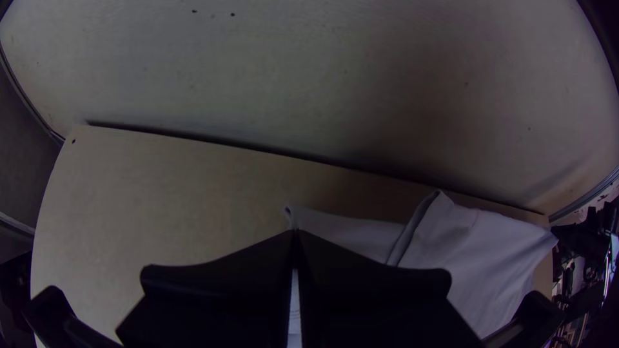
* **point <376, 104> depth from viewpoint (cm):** 18.6
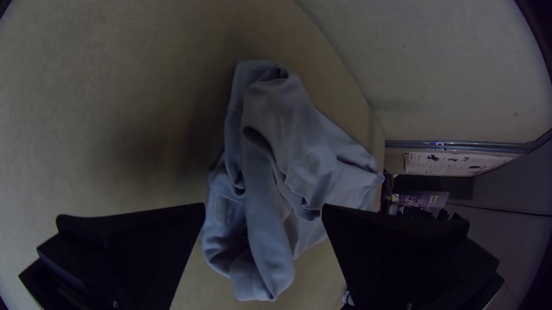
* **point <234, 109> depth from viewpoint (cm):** 15.0
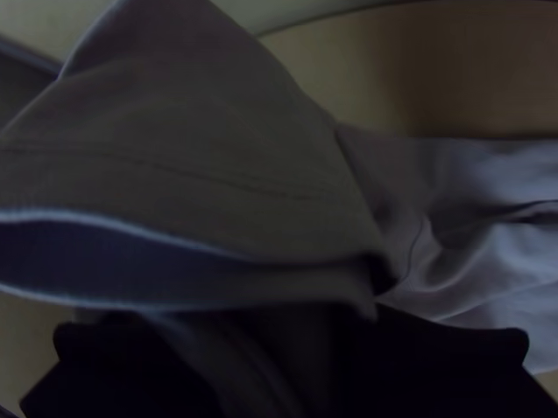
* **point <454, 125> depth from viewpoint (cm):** 21.8
